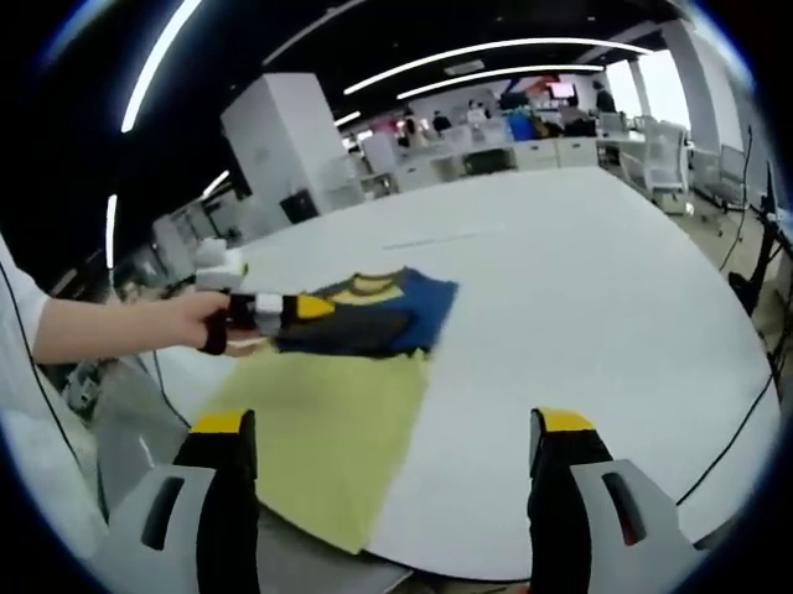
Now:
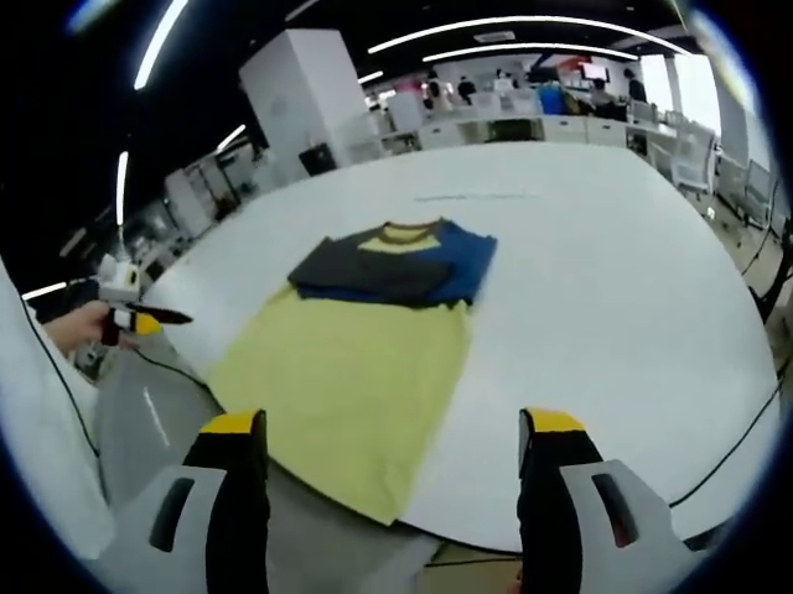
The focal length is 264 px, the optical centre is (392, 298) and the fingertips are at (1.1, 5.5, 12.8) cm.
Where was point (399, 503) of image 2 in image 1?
[365, 534]
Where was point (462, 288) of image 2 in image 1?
[421, 337]
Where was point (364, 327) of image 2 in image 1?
[332, 378]
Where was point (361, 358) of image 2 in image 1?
[328, 407]
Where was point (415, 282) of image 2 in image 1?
[379, 333]
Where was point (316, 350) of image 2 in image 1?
[289, 401]
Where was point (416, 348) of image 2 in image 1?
[377, 396]
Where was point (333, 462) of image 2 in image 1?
[306, 499]
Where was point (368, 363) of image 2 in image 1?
[334, 411]
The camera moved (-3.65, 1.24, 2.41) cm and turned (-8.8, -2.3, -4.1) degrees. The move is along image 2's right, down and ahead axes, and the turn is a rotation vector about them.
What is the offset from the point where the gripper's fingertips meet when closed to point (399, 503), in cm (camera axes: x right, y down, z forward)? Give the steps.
In image 1: (365, 534)
Lens distortion: too large to triangulate
Depth by eye ≈ 16.2 cm
Right of the camera ≈ 0.6 cm
Down from the camera ≈ 16.2 cm
Offset = (right, down, depth) - fingertips = (0.6, 16.2, 16.2) - (1.1, 5.5, 12.8) = (-0.5, 10.7, 3.4) cm
Is that point where the fingertips would close? no
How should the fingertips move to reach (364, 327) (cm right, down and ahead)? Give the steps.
In image 1: (332, 378)
Lens distortion: too large to triangulate
Depth by eye ≈ 32.0 cm
Right of the camera = (x - centre x) * depth / focal length = (364 - 392) * 32.0 / 264 = -3.4 cm
Down from the camera = (y - centre y) * depth / focal length = (327 - 298) * 32.0 / 264 = 3.5 cm
Offset = (right, down, depth) - fingertips = (-3.4, 3.5, 32.0) - (1.1, 5.5, 12.8) = (-4.5, -2.0, 19.2) cm
Is that point where the fingertips would close? no
